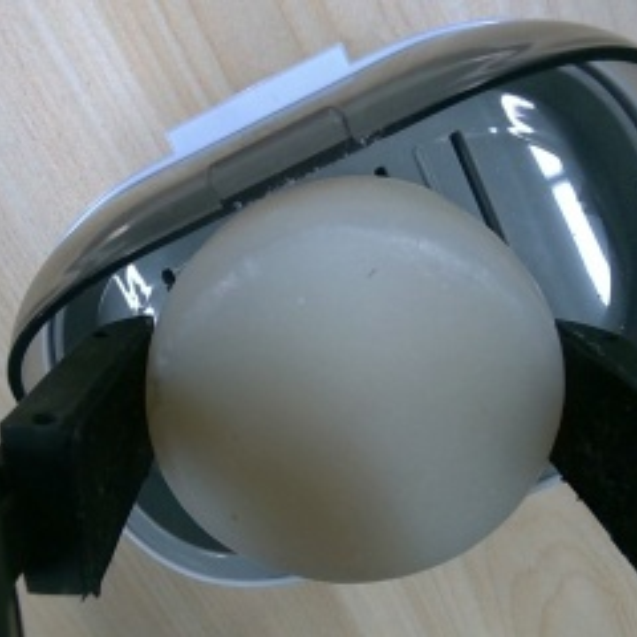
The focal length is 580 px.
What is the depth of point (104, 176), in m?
0.151
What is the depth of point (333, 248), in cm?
7.4
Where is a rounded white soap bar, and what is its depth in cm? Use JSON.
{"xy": [356, 362], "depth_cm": 7.7}
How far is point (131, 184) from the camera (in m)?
0.151
